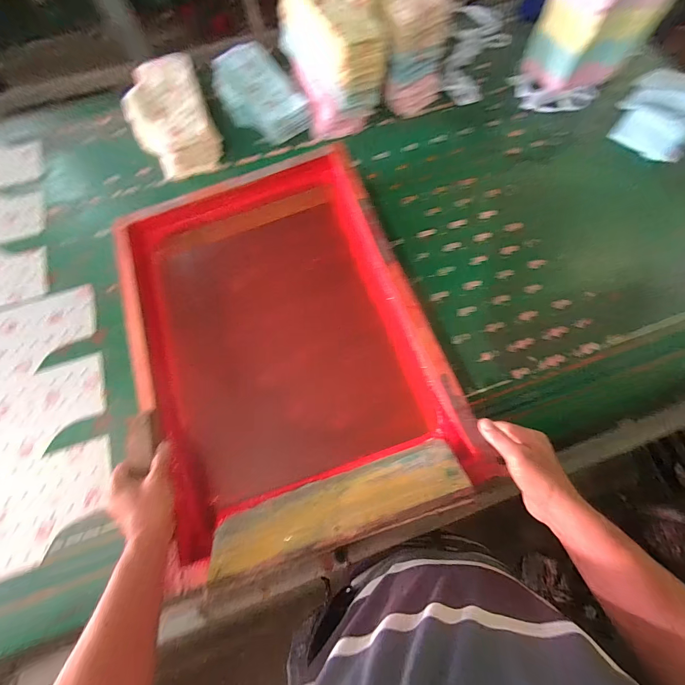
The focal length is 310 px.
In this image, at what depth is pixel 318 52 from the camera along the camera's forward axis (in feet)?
2.281

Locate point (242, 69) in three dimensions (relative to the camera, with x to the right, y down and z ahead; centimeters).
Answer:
(-26.5, -72.4, 82.5)

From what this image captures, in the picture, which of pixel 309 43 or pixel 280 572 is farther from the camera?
pixel 309 43

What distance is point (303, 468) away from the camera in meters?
0.538

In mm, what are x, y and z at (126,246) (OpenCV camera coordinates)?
(-460, -204, 664)

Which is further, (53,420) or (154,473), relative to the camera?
(53,420)

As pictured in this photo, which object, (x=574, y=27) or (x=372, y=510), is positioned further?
(x=574, y=27)

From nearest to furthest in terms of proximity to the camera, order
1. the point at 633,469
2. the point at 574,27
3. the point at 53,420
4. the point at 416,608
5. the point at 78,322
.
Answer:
the point at 416,608
the point at 53,420
the point at 78,322
the point at 574,27
the point at 633,469

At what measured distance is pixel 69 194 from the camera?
2.691 feet

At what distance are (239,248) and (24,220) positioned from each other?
55.2 centimetres

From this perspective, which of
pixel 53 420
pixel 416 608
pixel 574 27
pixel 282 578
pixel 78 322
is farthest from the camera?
pixel 574 27

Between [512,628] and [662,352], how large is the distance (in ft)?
2.072

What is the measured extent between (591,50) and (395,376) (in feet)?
3.023

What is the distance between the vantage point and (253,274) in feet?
2.108

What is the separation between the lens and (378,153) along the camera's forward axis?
2.651ft

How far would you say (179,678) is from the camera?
117.8 cm

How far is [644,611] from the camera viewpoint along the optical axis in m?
0.296

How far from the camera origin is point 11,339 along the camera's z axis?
0.646 m

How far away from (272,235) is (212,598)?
664 mm

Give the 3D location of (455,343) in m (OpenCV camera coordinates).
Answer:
(0.224, 0.002, 0.619)

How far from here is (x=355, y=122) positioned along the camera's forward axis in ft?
2.625

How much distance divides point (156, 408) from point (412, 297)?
50.5 cm

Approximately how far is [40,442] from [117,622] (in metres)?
0.392
